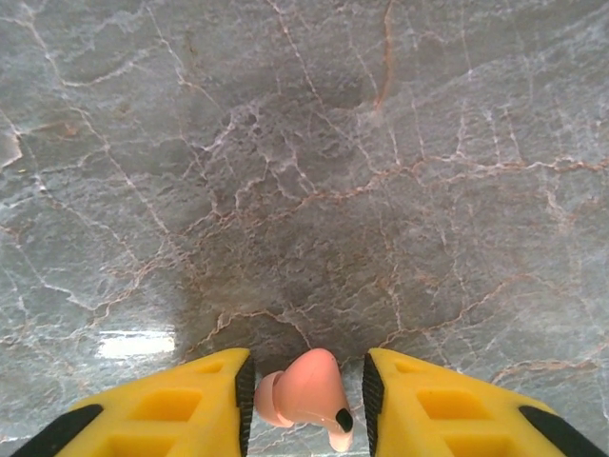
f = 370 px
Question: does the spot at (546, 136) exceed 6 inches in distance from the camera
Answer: no

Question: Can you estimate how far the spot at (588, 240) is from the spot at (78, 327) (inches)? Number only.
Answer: 5.0

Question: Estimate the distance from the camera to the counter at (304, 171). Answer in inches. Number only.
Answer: 3.2

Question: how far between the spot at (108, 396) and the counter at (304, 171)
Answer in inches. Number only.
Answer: 2.3

